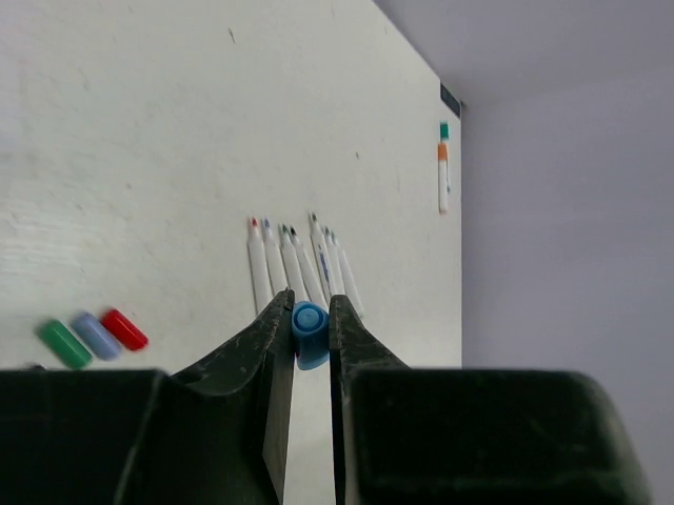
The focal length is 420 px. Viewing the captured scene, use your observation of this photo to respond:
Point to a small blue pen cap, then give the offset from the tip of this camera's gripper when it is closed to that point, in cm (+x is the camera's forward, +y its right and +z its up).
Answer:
[309, 330], offset (-2.3, -0.1, -0.6)

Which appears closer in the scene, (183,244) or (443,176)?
(183,244)

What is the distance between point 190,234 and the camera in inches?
12.10

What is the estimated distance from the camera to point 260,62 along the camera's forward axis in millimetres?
369

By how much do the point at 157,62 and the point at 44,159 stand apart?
0.11 metres

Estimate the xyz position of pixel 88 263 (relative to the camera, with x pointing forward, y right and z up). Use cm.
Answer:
(24.8, -14.5, -0.4)

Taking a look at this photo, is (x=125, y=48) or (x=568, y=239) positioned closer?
(x=125, y=48)

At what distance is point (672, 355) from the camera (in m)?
0.66

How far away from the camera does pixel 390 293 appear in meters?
0.56

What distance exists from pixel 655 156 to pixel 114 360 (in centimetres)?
83.6

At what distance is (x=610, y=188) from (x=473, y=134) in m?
0.28

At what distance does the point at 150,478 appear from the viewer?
39 mm

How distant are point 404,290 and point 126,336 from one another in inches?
16.35

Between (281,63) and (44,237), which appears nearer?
(44,237)

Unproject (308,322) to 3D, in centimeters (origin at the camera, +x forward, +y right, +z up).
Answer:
(12.7, -0.6, -2.0)

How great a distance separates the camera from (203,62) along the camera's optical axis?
0.32 meters

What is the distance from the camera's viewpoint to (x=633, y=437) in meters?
0.68

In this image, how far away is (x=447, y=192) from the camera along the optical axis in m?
0.72
